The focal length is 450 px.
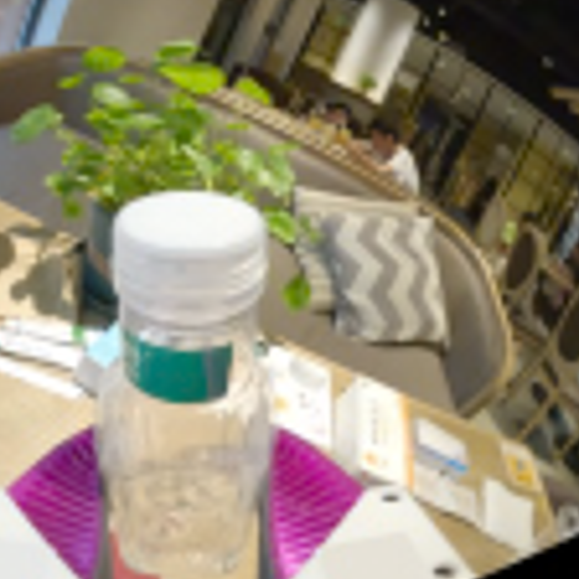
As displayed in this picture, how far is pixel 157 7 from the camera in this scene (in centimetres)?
210.3

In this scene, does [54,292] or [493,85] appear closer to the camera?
[54,292]

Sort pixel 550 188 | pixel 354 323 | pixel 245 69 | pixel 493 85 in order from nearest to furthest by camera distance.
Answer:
pixel 354 323
pixel 245 69
pixel 493 85
pixel 550 188

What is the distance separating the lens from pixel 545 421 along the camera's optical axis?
289.5 centimetres

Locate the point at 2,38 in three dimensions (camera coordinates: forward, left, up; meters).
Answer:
(1.251, 1.034, 0.949)

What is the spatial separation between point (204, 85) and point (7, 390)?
1.049 feet

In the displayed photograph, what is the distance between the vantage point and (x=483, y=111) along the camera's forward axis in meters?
5.584

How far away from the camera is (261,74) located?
12.027 ft

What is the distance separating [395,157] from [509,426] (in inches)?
71.58

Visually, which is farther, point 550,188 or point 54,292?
point 550,188

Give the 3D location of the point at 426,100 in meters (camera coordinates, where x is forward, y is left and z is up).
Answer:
(5.661, -2.004, 2.496)

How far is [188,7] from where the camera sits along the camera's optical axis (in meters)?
2.520

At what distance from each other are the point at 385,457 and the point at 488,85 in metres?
6.402

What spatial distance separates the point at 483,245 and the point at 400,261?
283.1 cm

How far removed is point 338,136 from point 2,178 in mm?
2284

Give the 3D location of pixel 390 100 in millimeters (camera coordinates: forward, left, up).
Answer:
(5722, -1483, 2502)

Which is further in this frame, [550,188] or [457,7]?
[550,188]

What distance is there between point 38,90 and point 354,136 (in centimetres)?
248.4

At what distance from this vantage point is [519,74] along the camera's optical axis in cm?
510.3

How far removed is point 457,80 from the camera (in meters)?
5.480

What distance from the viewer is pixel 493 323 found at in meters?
1.261

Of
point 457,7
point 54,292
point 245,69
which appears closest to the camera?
point 54,292

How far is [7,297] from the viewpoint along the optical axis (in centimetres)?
39.5
